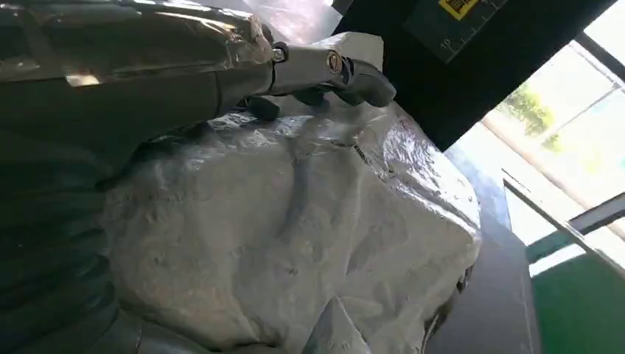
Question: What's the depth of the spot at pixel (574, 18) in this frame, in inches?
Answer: 11.8 in

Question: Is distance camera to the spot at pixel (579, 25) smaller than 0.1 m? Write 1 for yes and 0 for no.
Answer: 0

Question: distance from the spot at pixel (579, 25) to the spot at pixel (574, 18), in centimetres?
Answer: 0.9 cm

